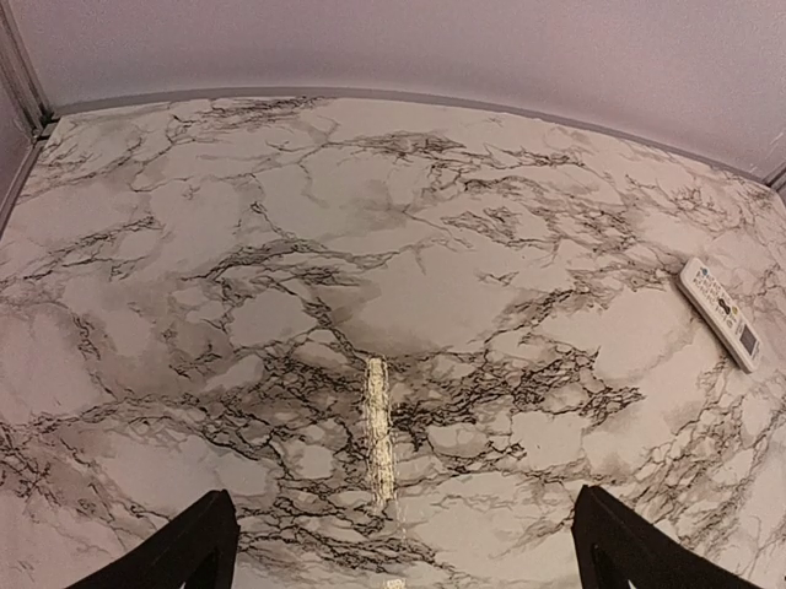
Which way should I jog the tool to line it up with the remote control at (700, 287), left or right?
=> Right
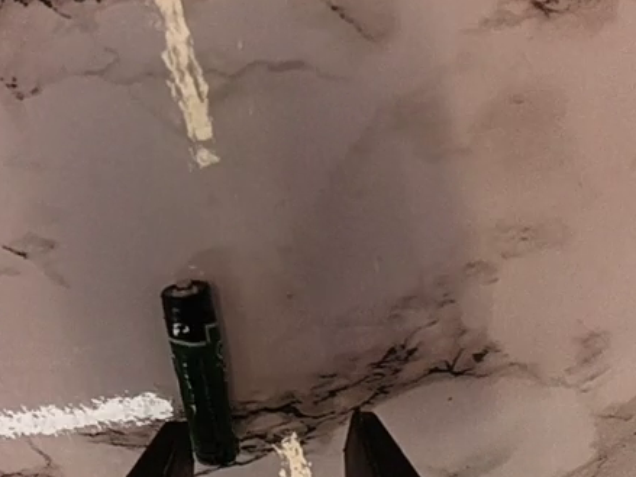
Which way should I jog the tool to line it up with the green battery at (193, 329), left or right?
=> Left
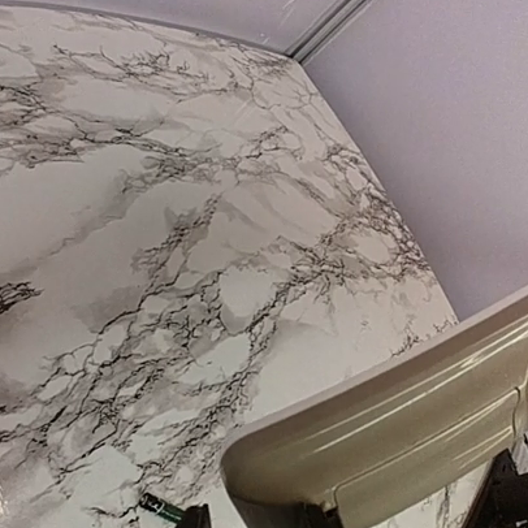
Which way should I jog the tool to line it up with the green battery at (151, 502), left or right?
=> Left
